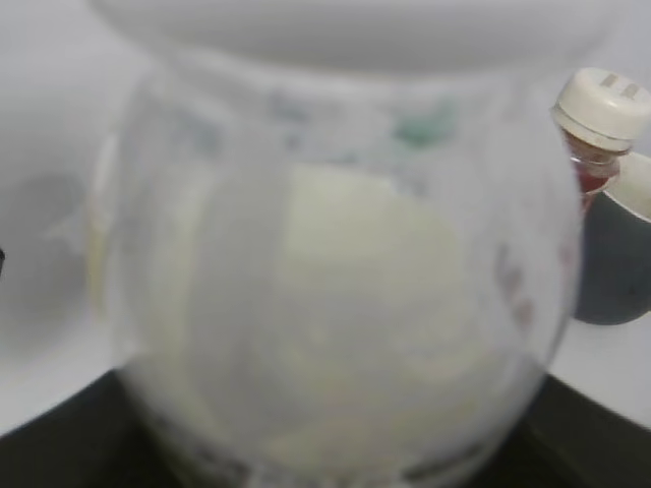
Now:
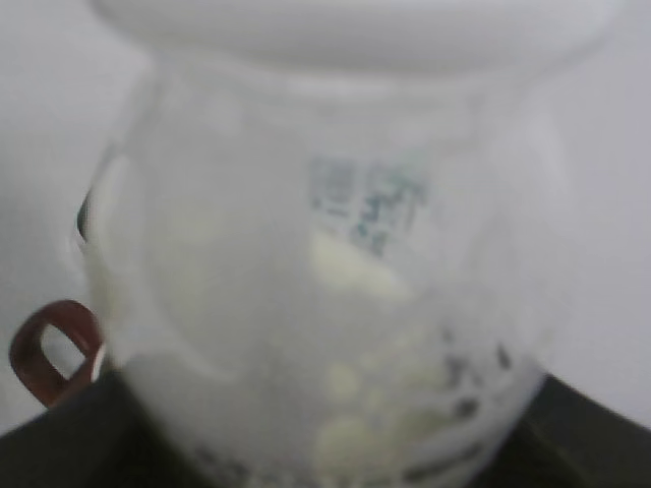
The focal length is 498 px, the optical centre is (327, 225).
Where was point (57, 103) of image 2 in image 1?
[116, 46]
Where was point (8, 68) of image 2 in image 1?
[65, 31]
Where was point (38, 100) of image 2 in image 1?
[99, 49]
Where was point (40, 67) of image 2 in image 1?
[91, 21]
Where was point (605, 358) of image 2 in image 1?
out of view
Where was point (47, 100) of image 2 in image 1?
[107, 46]
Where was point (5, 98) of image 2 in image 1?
[72, 56]
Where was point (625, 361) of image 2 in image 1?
out of view
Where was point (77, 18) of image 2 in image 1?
out of view
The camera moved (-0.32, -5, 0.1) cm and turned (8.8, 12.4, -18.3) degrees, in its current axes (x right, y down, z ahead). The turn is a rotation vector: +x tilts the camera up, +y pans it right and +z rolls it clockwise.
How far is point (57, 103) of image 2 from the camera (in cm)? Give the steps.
Match in image 1: (116, 46)
Lens distortion: small
Corrected for the turn = (116, 46) rotated by (-8.8, -12.4, 18.3) degrees = (54, 37)
Disparity in y = 37 - 103 = -66 px
Pixels from centre = 37 - 225 = -188 px
Depth = (focal length · move down - pixels from centre · move ahead) / disparity = (498 · (-5) - (-188) · 0.1) / (-66) = (-2490 - (-18.8)) / (-66) = -2471.2 / (-66) = 37.4 cm
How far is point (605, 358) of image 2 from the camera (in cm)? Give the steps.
Match in image 1: out of view, so can't triangulate
Estimated depth ≈ 34.1 cm
